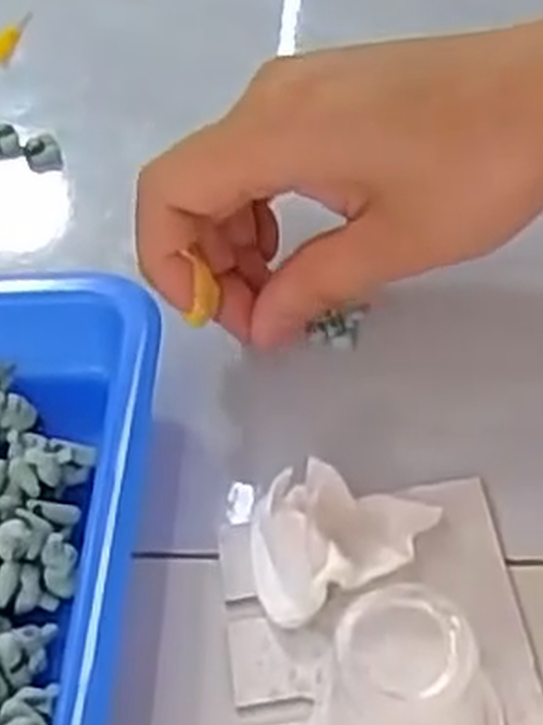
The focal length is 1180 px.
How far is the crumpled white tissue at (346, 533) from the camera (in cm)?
26.9
